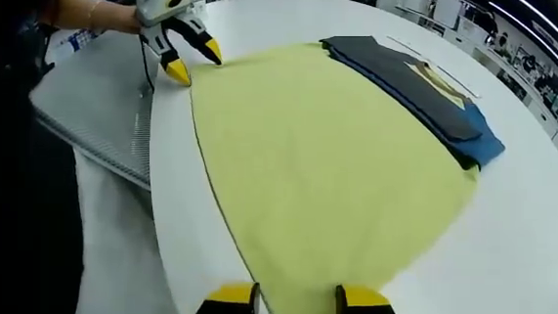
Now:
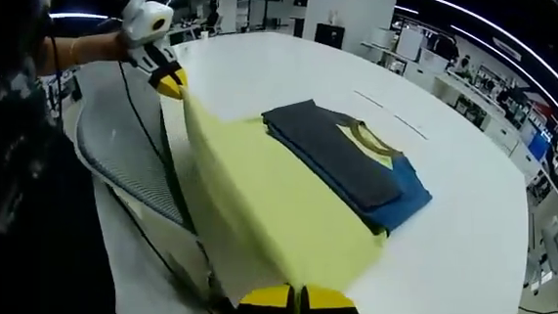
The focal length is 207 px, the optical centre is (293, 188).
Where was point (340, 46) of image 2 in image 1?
[374, 6]
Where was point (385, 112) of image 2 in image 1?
[427, 61]
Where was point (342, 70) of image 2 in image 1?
[375, 21]
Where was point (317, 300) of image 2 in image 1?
on the gripper
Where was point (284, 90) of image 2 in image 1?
[305, 31]
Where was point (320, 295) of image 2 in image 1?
on the gripper
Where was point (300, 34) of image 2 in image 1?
out of view
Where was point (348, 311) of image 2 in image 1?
on the gripper
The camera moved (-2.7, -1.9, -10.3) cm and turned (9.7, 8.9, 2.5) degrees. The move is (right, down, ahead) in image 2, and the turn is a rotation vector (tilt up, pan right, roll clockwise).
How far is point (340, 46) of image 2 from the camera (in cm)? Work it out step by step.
In image 1: (374, 6)
Lens distortion: too large to triangulate
Depth ≈ 226.9 cm
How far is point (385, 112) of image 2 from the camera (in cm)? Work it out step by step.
In image 1: (427, 61)
Lens distortion: too large to triangulate
Depth ≈ 52.2 cm
